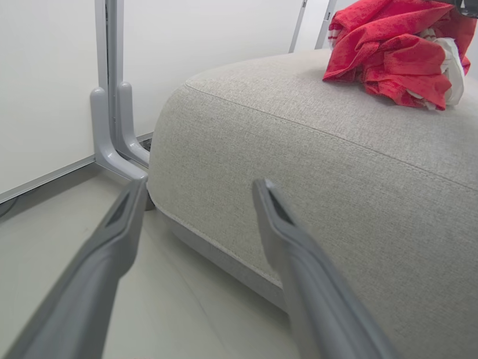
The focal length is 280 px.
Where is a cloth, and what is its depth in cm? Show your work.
Location: (382, 57)
Opposite edges: (329, 28), (468, 45)
Size in pixels = √((468 − 329)² + (45 − 28)²) = 140 px
True size ≈ 17.5 cm
Distance = focal length × true size ÷ size in pixels = 280 × 17.5 ÷ 140 = 35.0 cm
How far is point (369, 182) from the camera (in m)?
0.288
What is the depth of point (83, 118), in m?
0.626
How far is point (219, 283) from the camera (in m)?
0.523
